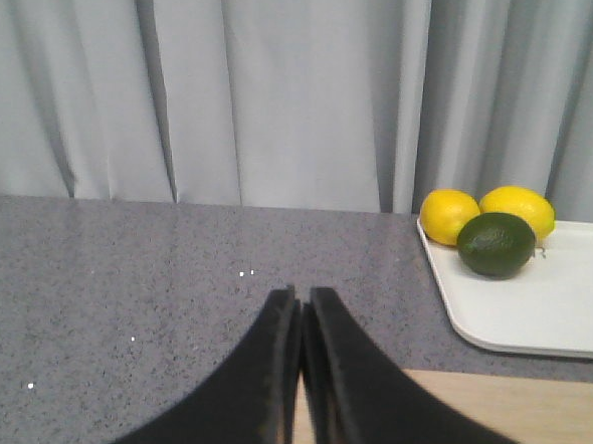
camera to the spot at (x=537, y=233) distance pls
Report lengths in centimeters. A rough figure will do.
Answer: Roughly 55 cm.
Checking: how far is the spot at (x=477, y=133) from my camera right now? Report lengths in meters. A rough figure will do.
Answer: That's 0.67 m.
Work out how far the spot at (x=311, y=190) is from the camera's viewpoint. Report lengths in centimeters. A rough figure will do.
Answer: 67 cm or so.
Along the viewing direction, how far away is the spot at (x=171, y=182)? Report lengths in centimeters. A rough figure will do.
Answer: That's 67 cm.
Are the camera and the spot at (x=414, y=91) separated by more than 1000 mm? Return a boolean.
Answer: false
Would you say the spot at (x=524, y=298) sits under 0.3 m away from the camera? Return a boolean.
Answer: false
